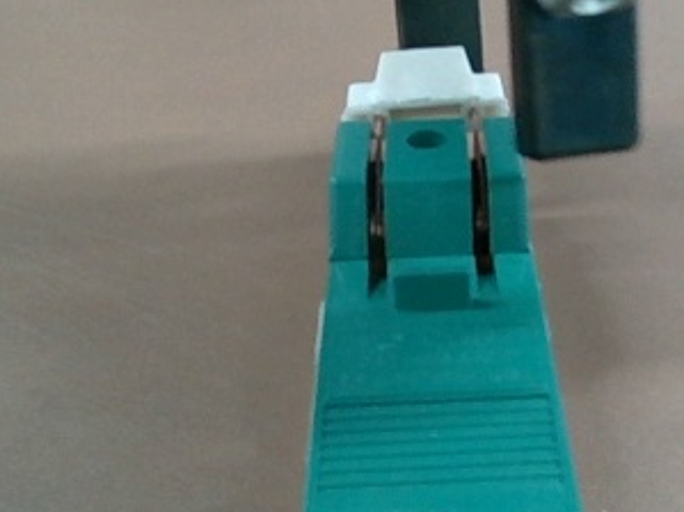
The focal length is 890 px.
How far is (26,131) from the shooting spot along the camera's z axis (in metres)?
0.325

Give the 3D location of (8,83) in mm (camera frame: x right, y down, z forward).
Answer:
(-127, -66, 362)

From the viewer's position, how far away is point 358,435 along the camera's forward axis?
0.485 ft

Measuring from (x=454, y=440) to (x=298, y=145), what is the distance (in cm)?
17.1

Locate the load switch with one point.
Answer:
[438,378]

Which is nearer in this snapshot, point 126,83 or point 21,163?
point 21,163

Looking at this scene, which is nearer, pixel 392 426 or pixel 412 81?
pixel 392 426

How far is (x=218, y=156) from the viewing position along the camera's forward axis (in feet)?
0.976

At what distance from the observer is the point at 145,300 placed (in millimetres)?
236

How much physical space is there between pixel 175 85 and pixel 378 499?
24.4 centimetres

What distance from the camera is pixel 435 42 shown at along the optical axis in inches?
9.47

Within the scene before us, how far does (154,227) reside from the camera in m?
0.266

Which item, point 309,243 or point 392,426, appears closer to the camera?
point 392,426

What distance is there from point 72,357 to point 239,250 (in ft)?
0.177

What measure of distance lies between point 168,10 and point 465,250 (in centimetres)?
28.3

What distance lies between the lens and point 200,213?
26.9 cm

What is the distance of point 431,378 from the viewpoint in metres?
0.157

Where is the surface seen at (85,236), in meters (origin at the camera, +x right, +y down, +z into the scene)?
(-0.072, -0.005, 0.264)
